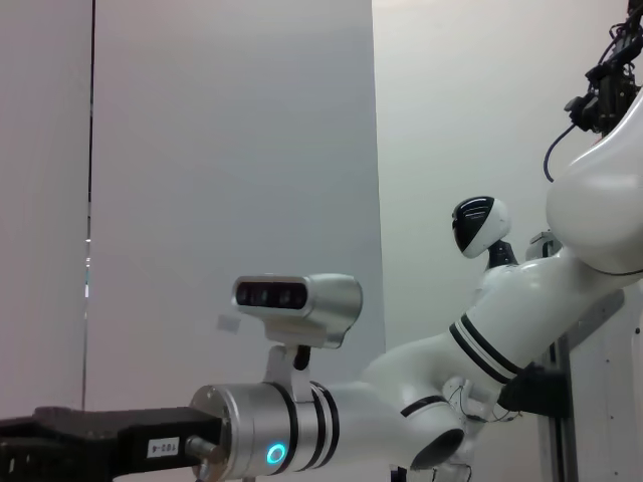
Give me the range from the camera to the spot at pixel (414, 130).
From where the picture was taken, the spot at pixel (414, 130) is about 259 cm away.
Of the spot at pixel (48, 343) and the spot at pixel (399, 60), which has the smaller depth?
When the spot at pixel (48, 343) and the spot at pixel (399, 60) are compared by distance to the camera, the closer is the spot at pixel (48, 343).
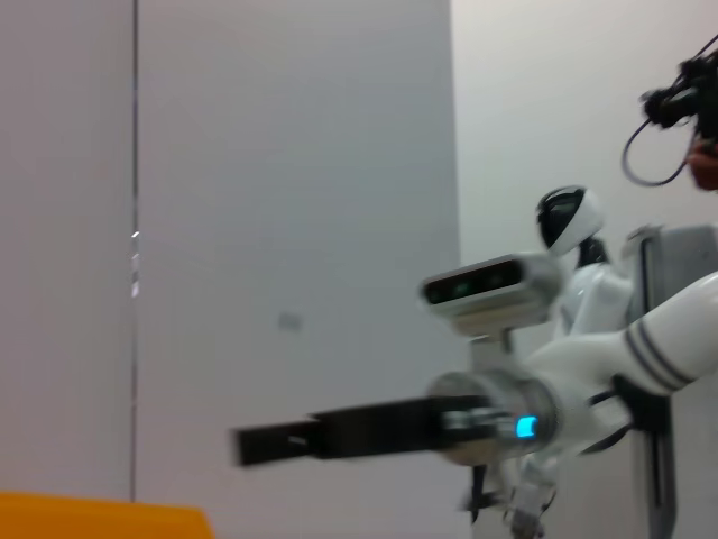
Give me the range from the camera to the spot at pixel (689, 25).
From where the picture was taken, the spot at pixel (689, 25) is about 247 cm away.
Of the spot at pixel (237, 344) and the spot at pixel (519, 509), which has the smaller depth?
When the spot at pixel (237, 344) and the spot at pixel (519, 509) are compared by distance to the camera, the closer is the spot at pixel (237, 344).
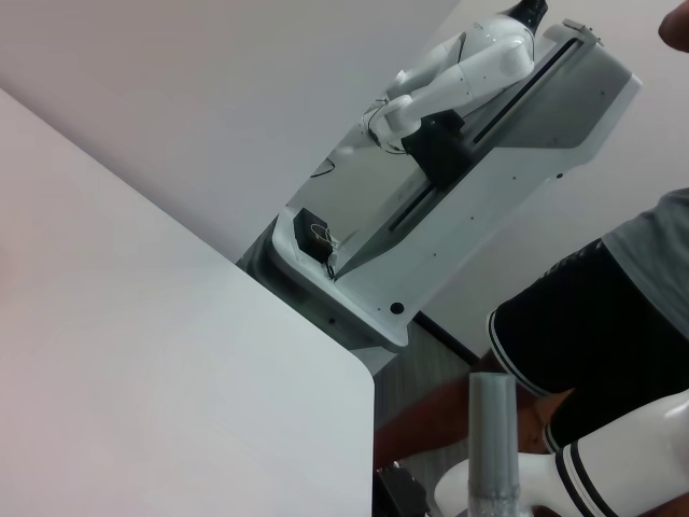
Give me the range from the camera to the spot at pixel (595, 108).
From where the picture was taken, the spot at pixel (595, 108) is about 177 cm away.
Of the spot at pixel (283, 417) and the spot at pixel (60, 472), which has the smaller depth?
When the spot at pixel (283, 417) and the spot at pixel (60, 472) are compared by distance to the camera, the closer is the spot at pixel (60, 472).
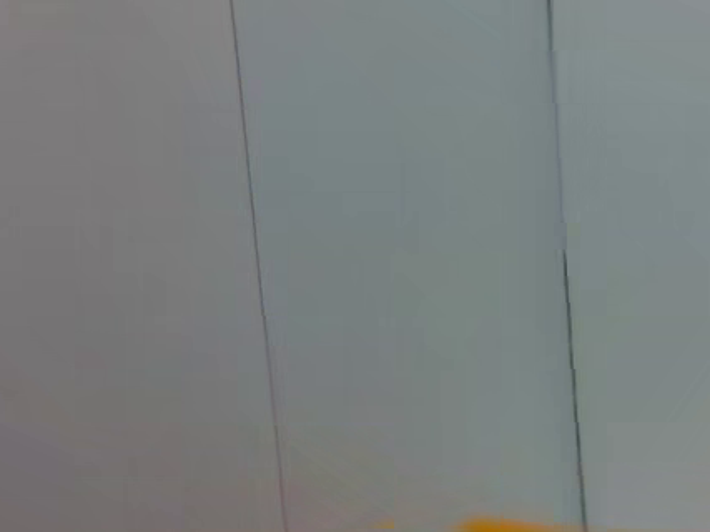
Give me the range from the camera to the spot at pixel (388, 110).
From where the picture was taken, the spot at pixel (388, 110) is about 70 cm away.
Of the spot at pixel (260, 137) and the spot at pixel (113, 491), which has the smaller depth?
When the spot at pixel (260, 137) and the spot at pixel (113, 491) are compared by distance to the camera, the closer is the spot at pixel (113, 491).
